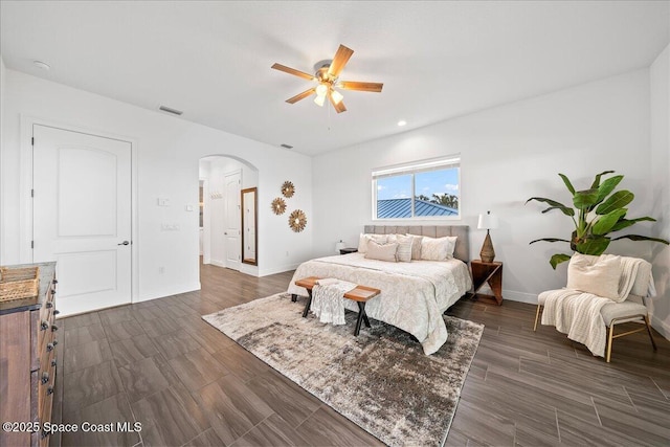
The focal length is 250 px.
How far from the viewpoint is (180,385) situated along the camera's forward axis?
1868 mm

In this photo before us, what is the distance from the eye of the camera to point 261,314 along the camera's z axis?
126 inches

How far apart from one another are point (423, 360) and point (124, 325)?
11.1 ft

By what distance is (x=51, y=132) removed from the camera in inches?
122

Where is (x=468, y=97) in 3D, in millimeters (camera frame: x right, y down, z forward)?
(1906, -1794, 3514)

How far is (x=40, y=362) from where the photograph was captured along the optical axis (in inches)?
45.4

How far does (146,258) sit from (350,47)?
13.4ft

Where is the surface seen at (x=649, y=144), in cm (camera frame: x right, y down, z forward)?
(369, -92, 288)

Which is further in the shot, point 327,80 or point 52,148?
point 52,148

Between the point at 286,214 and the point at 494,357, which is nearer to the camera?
the point at 494,357

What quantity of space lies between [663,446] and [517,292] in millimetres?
2528

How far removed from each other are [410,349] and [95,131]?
4.83 m

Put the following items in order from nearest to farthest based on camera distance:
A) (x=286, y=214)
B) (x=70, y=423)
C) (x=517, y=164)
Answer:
(x=70, y=423), (x=517, y=164), (x=286, y=214)

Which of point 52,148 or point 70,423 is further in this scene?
point 52,148

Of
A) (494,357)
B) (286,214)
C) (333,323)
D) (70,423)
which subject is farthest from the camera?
(286,214)

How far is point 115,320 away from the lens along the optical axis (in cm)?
305

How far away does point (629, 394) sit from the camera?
1.75 m

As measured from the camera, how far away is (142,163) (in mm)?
3787

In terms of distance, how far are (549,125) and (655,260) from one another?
2007mm

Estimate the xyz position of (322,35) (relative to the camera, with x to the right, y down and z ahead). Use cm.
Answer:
(-11, -174, 227)

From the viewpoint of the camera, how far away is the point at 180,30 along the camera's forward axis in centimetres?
225

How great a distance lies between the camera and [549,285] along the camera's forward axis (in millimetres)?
3447

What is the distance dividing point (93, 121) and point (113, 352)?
3.06 m
